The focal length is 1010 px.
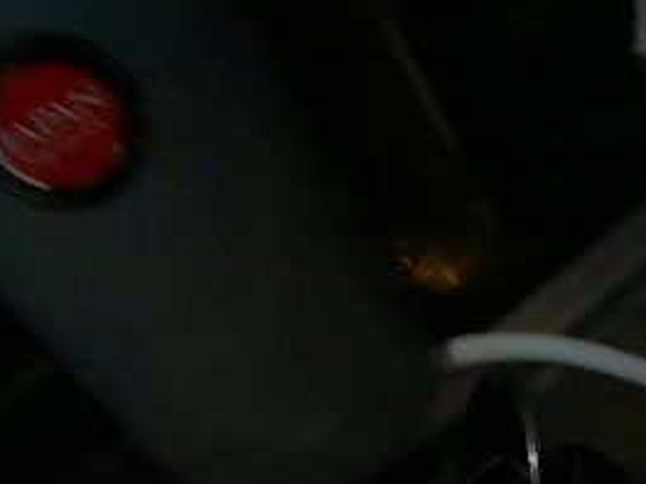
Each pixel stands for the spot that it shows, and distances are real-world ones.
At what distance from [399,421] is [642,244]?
137 mm

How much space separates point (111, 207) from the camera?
0.29 metres

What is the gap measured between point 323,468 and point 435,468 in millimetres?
60

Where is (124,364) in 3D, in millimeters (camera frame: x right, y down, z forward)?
(-60, 39, 320)

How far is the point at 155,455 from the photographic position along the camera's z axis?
0.35 metres

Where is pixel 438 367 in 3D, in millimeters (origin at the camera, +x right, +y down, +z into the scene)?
(43, 48, 376)

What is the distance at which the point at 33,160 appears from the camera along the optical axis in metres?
0.28

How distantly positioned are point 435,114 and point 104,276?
159 millimetres

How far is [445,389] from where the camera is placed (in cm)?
38.2

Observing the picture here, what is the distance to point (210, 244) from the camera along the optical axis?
0.30 m

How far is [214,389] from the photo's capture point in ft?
1.06

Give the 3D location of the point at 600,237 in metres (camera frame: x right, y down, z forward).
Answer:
(0.117, -0.002, 0.414)

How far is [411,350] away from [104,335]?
0.352 feet

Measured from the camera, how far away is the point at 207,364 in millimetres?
319

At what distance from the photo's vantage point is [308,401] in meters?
0.33

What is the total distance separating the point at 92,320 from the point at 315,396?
74mm

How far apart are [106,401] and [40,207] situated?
0.274ft

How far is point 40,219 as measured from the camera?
0.29 m
